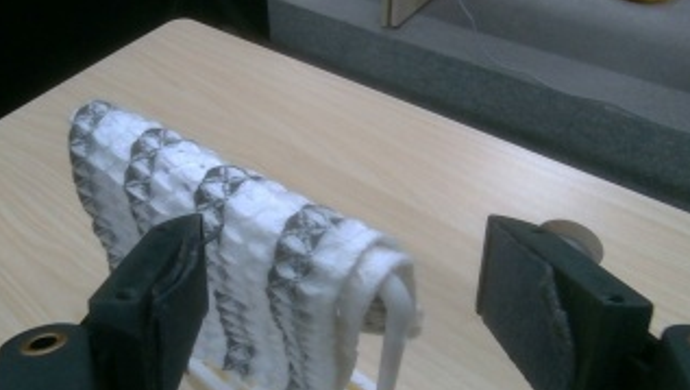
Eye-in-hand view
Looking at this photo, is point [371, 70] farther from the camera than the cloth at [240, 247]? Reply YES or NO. YES
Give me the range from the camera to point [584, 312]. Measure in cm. 7.1
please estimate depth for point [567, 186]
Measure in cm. 41.9
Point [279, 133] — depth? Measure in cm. 46.6
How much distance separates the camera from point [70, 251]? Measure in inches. 14.6
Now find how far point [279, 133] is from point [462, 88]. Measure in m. 1.180
